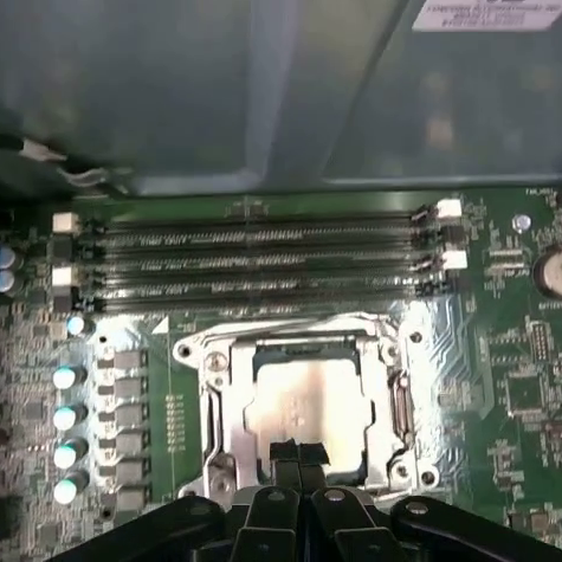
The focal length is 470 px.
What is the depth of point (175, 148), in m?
0.158
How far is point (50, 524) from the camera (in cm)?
17.7
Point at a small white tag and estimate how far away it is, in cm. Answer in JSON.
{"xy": [447, 12], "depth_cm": 9.4}
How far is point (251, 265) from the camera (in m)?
0.193
